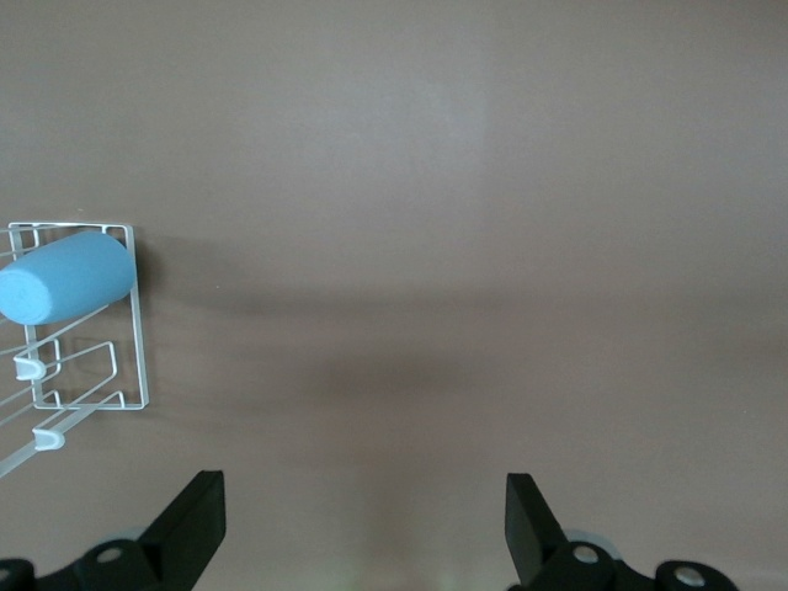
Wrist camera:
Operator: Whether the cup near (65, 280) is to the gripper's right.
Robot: no
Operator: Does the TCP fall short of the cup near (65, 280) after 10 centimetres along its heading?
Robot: yes
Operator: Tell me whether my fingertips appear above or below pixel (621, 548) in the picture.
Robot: above
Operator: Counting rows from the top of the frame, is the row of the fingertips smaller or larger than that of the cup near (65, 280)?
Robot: larger
